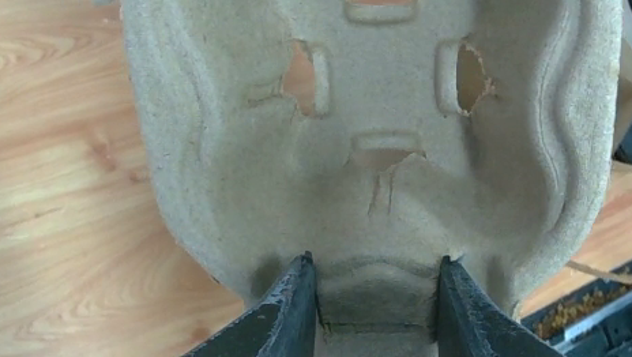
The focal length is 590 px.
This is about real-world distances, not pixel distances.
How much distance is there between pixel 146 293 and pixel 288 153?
380 millimetres

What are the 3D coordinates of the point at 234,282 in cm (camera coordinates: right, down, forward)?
(-1.9, 2.5, 14.3)

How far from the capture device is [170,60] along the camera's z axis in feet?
0.420

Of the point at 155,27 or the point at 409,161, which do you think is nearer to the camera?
the point at 155,27

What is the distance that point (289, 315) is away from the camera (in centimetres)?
10.1

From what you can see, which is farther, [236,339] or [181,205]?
[181,205]

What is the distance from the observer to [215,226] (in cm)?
14.1

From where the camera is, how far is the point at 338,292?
141mm

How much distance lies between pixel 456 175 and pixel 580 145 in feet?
0.113

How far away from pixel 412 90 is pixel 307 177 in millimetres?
35

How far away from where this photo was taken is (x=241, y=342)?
0.090m

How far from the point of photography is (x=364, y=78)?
0.498 ft

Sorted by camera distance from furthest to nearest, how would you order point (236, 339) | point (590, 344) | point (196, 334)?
point (590, 344) > point (196, 334) > point (236, 339)

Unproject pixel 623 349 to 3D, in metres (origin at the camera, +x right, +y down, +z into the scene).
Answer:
(0.347, 0.194, 0.623)

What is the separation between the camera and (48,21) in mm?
518

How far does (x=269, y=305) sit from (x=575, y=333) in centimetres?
60.7

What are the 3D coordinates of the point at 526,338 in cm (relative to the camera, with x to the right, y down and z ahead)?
(3.3, 2.5, 8.8)

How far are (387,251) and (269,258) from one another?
2.9 cm

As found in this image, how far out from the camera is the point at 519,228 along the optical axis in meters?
0.132

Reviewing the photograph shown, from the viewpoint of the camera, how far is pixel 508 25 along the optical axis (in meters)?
0.128

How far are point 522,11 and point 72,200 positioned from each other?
446 millimetres

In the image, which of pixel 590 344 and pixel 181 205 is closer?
pixel 181 205

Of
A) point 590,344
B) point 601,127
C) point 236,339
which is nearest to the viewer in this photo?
point 236,339
